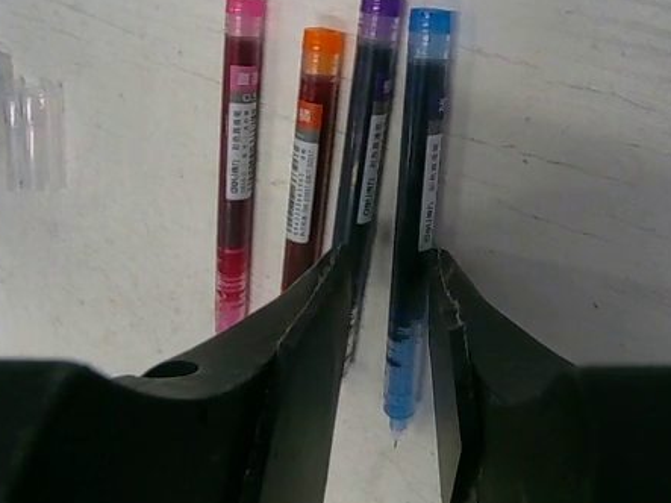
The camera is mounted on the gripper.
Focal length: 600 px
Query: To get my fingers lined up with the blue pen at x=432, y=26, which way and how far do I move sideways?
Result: right by 0.4 in
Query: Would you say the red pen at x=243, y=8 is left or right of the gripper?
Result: left
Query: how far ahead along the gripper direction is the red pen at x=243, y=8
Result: ~2.2 in
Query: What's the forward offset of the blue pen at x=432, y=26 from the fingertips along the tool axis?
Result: ~1.3 in
